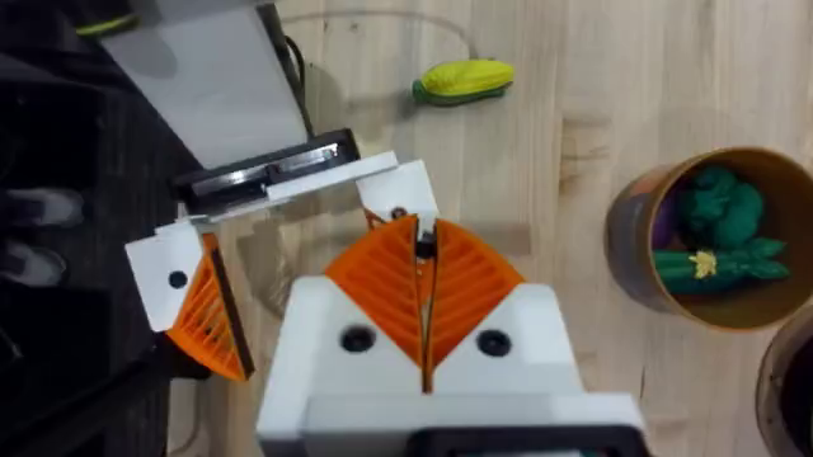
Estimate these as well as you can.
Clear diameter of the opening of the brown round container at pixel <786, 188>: 13 centimeters
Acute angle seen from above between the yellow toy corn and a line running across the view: 8 deg
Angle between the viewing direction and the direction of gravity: 1 deg
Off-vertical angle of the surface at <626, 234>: 7 deg
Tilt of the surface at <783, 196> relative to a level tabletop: 74 deg
